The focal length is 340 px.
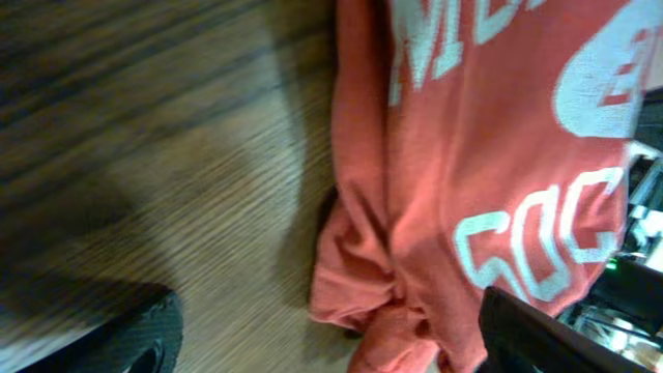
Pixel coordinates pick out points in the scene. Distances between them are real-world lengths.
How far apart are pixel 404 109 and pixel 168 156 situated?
6.2 centimetres

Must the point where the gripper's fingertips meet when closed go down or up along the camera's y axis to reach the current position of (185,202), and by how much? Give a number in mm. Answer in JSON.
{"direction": "up", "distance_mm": 30}

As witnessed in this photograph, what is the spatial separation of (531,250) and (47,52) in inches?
6.90

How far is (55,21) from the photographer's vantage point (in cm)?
6.2

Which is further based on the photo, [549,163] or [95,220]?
[549,163]

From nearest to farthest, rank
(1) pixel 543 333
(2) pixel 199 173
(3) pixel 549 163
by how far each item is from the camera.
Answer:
(1) pixel 543 333 < (2) pixel 199 173 < (3) pixel 549 163

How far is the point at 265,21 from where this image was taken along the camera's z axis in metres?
0.09

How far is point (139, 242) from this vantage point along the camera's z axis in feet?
0.28

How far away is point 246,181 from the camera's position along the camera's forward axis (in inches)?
3.84

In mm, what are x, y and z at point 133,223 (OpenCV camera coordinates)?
(-49, 9, 82)

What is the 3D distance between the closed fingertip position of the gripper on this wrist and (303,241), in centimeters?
3.0

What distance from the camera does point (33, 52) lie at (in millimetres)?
62

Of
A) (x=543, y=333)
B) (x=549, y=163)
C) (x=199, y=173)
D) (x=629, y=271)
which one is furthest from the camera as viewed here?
(x=629, y=271)

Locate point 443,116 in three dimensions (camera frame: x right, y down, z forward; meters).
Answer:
(0.033, -0.021, 0.099)

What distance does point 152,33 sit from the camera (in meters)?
0.07

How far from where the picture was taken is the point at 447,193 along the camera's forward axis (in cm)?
11.5

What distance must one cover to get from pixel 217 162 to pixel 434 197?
0.228 ft

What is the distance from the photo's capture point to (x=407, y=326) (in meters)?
0.13

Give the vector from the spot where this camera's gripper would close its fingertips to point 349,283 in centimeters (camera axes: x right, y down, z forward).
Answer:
(0.7, 0.1, 2.6)

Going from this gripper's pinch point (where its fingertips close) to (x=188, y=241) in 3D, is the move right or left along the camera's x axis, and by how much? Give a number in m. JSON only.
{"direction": "left", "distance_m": 0.039}

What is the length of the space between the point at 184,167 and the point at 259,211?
2.7cm

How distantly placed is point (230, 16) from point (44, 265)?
71mm

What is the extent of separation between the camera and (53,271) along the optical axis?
0.07m

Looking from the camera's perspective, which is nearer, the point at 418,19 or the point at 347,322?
the point at 418,19

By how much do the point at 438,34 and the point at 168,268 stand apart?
9.4 centimetres

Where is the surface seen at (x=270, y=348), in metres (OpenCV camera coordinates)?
(-0.023, 0.061, 0.127)
